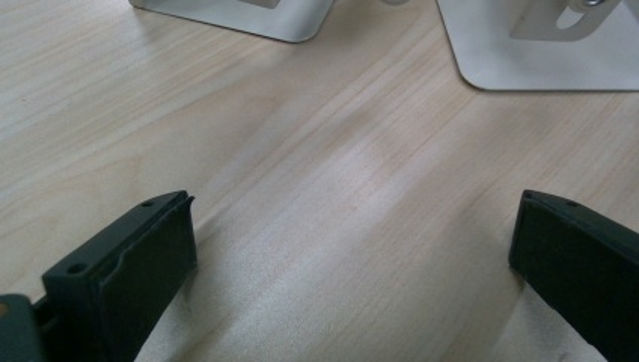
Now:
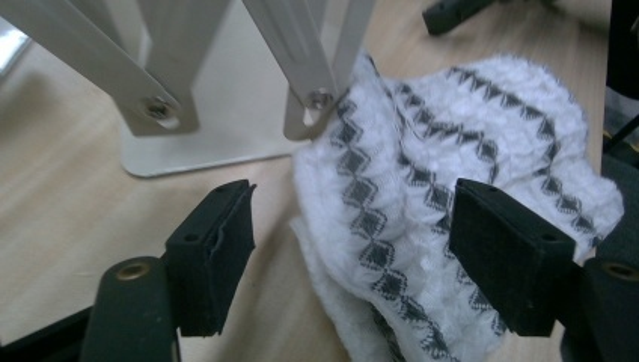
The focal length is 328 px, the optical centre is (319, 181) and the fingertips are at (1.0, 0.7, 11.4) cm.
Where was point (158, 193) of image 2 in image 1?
[499, 109]
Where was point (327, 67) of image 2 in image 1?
out of view
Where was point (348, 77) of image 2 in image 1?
out of view
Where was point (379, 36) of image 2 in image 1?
out of view
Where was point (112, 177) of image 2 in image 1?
[450, 85]
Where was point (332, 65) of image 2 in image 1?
out of view
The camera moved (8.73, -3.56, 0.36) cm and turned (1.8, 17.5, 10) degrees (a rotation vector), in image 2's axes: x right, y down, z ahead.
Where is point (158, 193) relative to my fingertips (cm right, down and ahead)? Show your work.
Same point in image 1: (499, 109)
Lens distortion: small
With the camera's turn undone = (499, 109) rotated by (-1.8, -17.5, -10) degrees = (372, 108)
Parallax in x = 372 - 158 = 214 px
Pixels from centre = 372 - 319 = 53 px
Depth = (focal length * move right - pixels from centre * move ahead) / parallax = (328 * 8.73 - 53 * 0.36) / 214 = (2863.44 - 19.08) / 214 = 2844.36 / 214 = 13.3 cm
Right of the camera = (x - centre x) * depth / focal length = (158 - 319) * 13.3 / 328 = -6.5 cm
Down from the camera = (y - centre y) * depth / focal length = (193 - 181) * 13.3 / 328 = 0.5 cm
From the fingertips = (right, down, depth) - fingertips = (-6.5, 0.5, 13.3) - (1.0, 0.7, 11.4) = (-7.5, -0.2, 1.9) cm
Between the fingers? no
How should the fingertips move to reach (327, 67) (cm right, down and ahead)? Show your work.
Same point in image 1: out of view, so can't triangulate
Depth by eye ≈ 10.4 cm
Right of the camera = (x - centre x) * depth / focal length = (327 - 319) * 10.4 / 328 = 0.3 cm
Down from the camera = (y - centre y) * depth / focal length = (67 - 181) * 10.4 / 328 = -3.6 cm
From the fingertips = (right, down, depth) - fingertips = (0.3, -3.6, 10.4) - (1.0, 0.7, 11.4) = (-0.7, -4.3, -1.0) cm
Between the fingers? no
